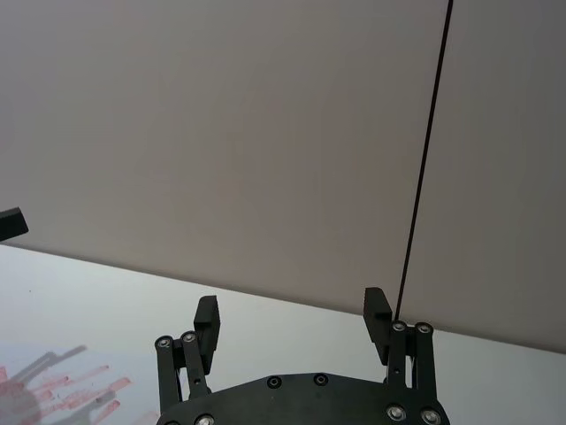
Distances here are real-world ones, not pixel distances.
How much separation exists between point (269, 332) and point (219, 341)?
63 millimetres

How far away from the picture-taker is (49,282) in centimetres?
52.2

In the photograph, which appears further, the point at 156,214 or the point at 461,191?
the point at 156,214

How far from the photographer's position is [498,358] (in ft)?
1.305

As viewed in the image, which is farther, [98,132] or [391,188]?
[98,132]

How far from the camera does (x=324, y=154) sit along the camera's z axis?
1.303 feet

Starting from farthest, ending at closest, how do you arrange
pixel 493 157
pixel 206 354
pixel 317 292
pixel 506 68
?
pixel 317 292 > pixel 493 157 > pixel 506 68 > pixel 206 354

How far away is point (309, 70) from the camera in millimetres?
362

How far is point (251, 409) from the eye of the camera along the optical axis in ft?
0.335

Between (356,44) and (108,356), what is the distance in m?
0.436

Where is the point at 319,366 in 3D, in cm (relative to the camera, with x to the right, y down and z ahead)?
(4.3, 17.5, 39.7)

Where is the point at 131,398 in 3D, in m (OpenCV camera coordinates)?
(-0.156, 0.192, 0.356)

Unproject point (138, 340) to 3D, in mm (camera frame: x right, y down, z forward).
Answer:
(-177, 157, 426)

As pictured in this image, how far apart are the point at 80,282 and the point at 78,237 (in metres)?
0.103

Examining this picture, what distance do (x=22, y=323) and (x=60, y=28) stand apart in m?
0.380

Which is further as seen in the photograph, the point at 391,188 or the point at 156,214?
the point at 156,214

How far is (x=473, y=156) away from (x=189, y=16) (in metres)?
0.334

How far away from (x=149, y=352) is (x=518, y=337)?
1.453 ft

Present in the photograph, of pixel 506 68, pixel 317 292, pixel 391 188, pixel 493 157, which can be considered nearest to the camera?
pixel 506 68

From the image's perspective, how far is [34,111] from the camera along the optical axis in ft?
1.661

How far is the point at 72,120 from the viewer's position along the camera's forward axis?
0.494 metres

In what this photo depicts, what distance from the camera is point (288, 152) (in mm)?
410

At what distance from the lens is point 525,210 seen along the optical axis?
351mm
